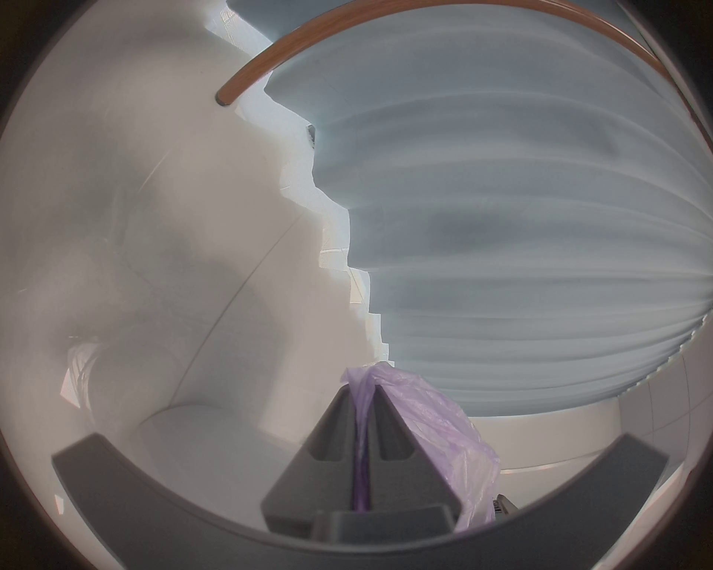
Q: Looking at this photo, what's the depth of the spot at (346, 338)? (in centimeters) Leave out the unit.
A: 51.9
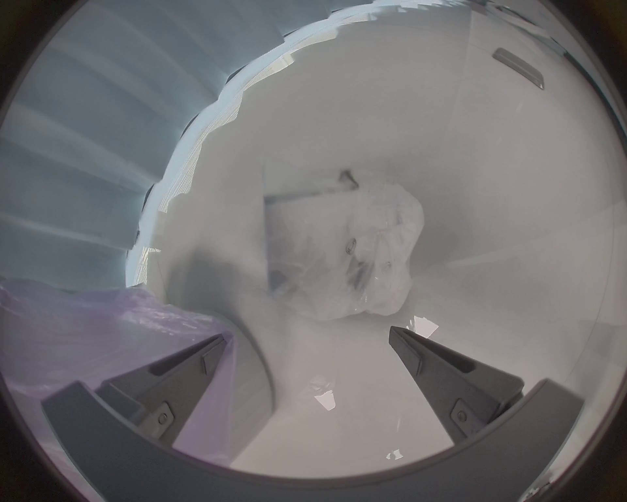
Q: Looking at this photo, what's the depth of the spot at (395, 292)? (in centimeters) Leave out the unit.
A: 11.1
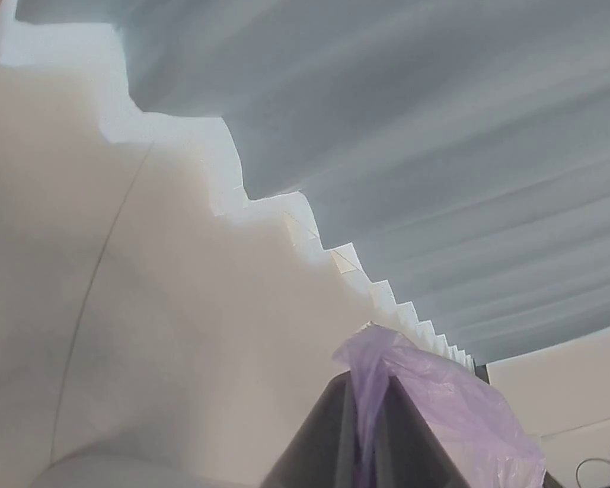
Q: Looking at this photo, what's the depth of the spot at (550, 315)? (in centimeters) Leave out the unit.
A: 92.1
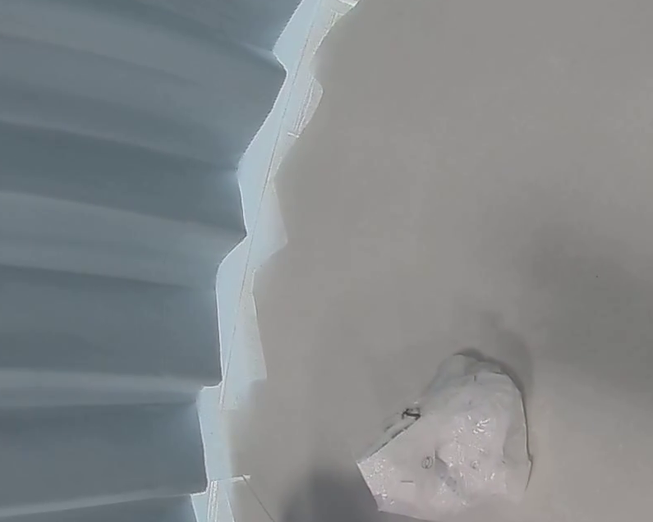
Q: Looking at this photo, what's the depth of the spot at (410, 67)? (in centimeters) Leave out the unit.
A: 39.6
